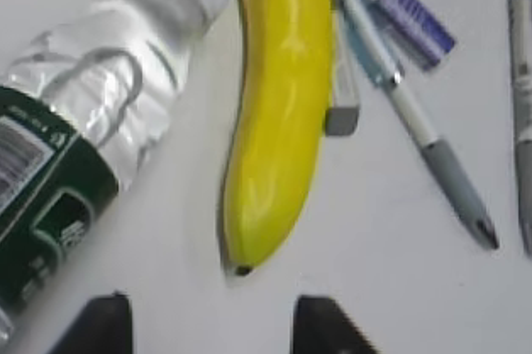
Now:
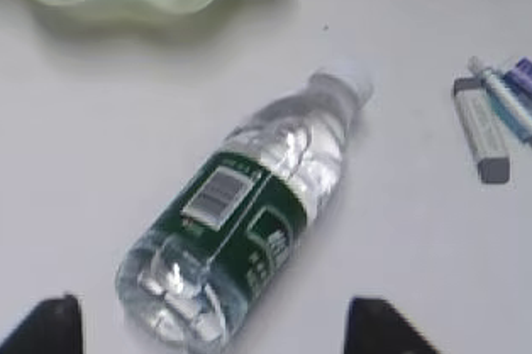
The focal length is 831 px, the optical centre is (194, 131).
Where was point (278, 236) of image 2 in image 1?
[76, 228]
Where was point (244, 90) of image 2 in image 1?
out of view
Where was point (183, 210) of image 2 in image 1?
out of view
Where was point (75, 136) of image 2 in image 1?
out of view
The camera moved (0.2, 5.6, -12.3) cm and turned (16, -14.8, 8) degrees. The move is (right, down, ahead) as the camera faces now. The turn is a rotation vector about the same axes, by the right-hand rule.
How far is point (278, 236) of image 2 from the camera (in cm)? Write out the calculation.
Match in image 1: (76, 228)
Lens distortion: small
With the camera's turn undone = (76, 228) rotated by (-16, 14.8, -8) degrees = (325, 480)
Parallax in y = 480 - 236 = 244 px
Pixels from centre = 480 - 131 = 349 px
Depth = (focal length · move down - pixels from centre · move ahead) / parallax = (831 · 5.6 - 349 · (-12.3)) / 244 = (4653.6 - (-4292.7)) / 244 = 8946.3 / 244 = 36.7 cm
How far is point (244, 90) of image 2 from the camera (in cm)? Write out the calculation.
Match in image 1: out of view, so can't triangulate
Depth by eye ≈ 47.5 cm
